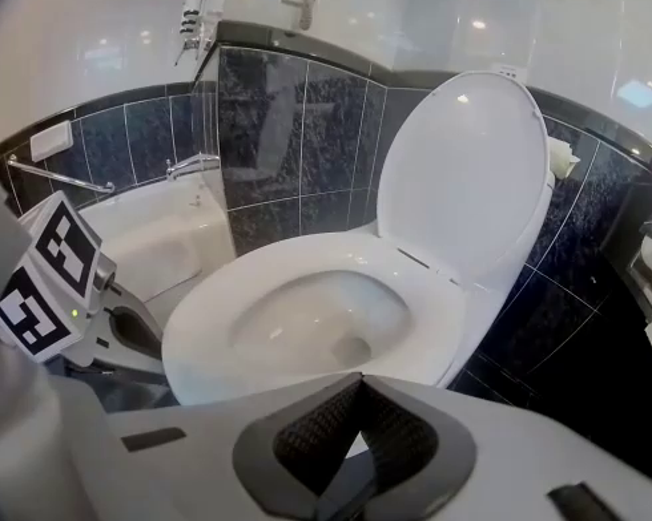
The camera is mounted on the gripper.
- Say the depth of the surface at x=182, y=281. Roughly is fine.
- About 58 centimetres.
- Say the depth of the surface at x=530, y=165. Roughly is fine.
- About 23 centimetres.
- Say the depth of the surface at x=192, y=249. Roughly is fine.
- About 56 centimetres.
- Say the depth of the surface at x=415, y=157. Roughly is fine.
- About 40 centimetres.
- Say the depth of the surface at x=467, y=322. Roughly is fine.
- About 29 centimetres.
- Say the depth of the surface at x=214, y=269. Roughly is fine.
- About 63 centimetres.
